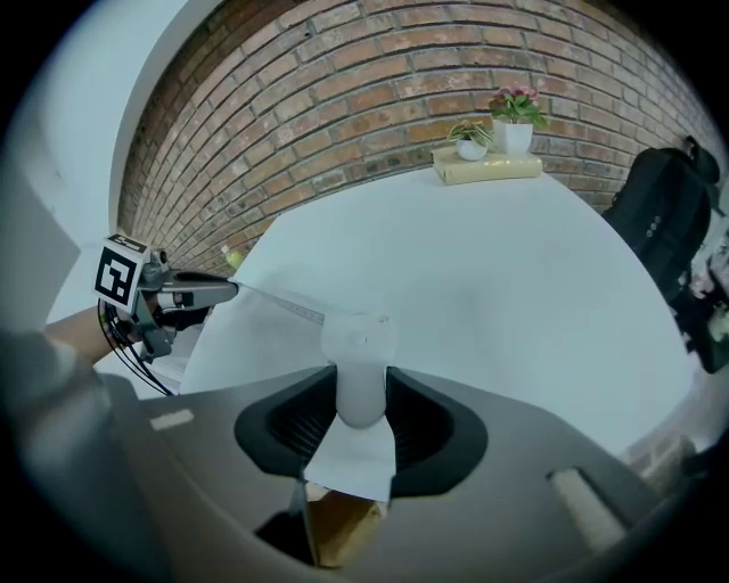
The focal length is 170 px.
Query: Camera-to-point at column 441, row 303 range? No need to be exact. Reply in plain English.
Result: Looks like 17cm.
Query: The point at column 403, row 214 or the white tape measure at column 355, row 338: which one is nearer the camera? Reply in plain English.
Result: Going with the white tape measure at column 355, row 338.
Query: Guess how far the point at column 321, row 300 is from the lens. No need to be exact. Reply in plain English.
Result: That's 23cm.
Query: Out of the point at column 300, row 346 and the point at column 448, row 216, which one is the farther away? Reply in plain English.
Result: The point at column 448, row 216, it's more distant.
Query: Measure how far the point at column 385, row 284 and the white tape measure at column 355, row 338 are from each other. No need to be exact. Reply in plain English.
Result: roughly 11cm
Query: How far is the point at column 322, row 312 from me, looking through this camera? No need to be exact. Reply in plain English.
Result: Its depth is about 22cm.
Query: how far away is the point at column 385, row 284 from the camera in this shot
No need to be exact. Reply in plain English.
Result: Its depth is about 21cm.
Query: Estimate the real-world distance between the point at column 403, row 214 and the point at column 441, row 303. No need to be exact. Reply in plain English.
Result: It comes to 19cm.
